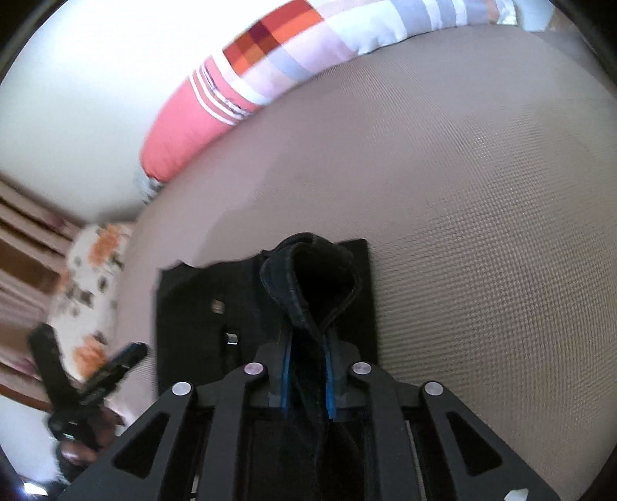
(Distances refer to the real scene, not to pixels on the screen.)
Next, the distance between the point at (456, 117) and the point at (186, 242).
38.7 centimetres
Distance of the point at (103, 246) from the lens?
61.2 centimetres
What's the camera depth reading for the point at (199, 224)?
33.3 centimetres
How far from the camera would you say the point at (443, 382) is?
10.8 centimetres
How far away does the point at (186, 242) sit from the point where this was shot?
33.9 centimetres
Tell me the distance from the viewpoint to the point at (456, 117).
15.6 centimetres
Say the depth of the point at (181, 390).
6.5 centimetres
Please report the distance between the lens and the point at (480, 226).
12.5 centimetres
